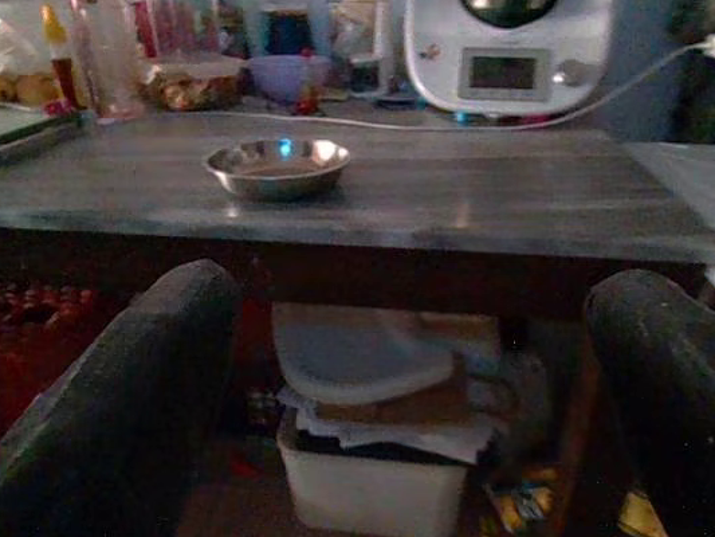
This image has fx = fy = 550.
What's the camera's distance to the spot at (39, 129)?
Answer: about 27.1 in
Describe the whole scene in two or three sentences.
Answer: A shiny metal bowl sits on a grey counter, with a white appliance and assorted containers behind it. Below the counter is a cluttered space with a pale open bin and other stored items. Two dark gripper fingers reach in from the lower left and right.
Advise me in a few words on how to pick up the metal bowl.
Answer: Grip the rim gently and keep it level.
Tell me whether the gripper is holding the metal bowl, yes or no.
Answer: No, the gripper is not holding the bowl.
